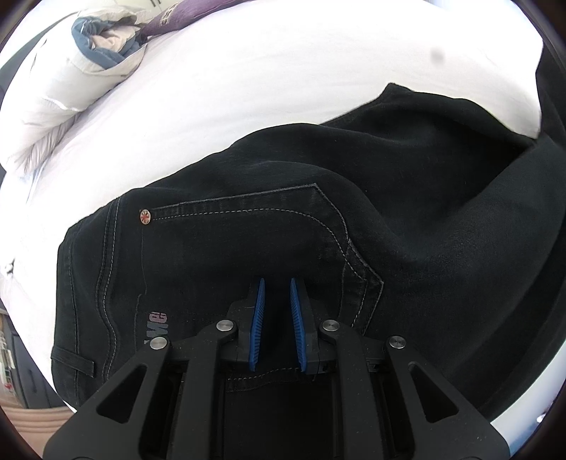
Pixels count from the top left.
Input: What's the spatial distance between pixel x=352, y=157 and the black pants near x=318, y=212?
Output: 5.2 centimeters
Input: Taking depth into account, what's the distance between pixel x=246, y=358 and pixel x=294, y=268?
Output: 6.8 centimeters
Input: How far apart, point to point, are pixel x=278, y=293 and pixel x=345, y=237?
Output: 5.2 centimeters
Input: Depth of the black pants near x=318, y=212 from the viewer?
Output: 12.2 centimeters
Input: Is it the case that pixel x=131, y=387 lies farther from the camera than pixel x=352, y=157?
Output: no
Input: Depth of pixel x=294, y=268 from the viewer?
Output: 12.8 centimeters
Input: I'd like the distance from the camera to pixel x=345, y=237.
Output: 11.8 centimeters
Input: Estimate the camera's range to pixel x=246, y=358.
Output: 6.9 centimeters
